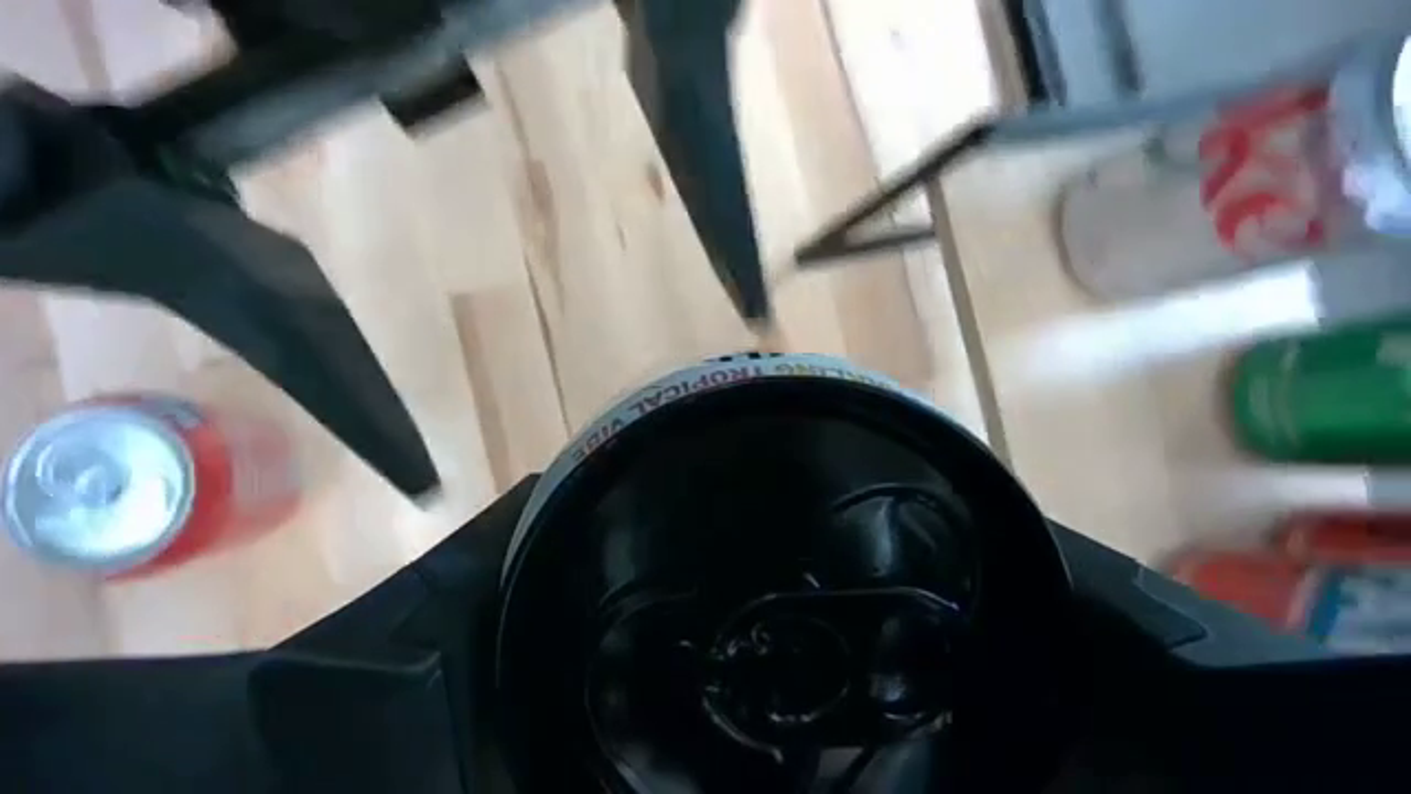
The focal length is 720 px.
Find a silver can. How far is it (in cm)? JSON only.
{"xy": [100, 470], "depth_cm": 23.4}
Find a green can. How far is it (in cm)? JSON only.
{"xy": [1319, 384], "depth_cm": 28.6}
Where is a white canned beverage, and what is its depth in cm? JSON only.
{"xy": [1266, 184], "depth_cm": 22.5}
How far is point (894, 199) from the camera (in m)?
0.327
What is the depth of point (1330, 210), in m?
0.216
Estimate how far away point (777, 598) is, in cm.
7.1
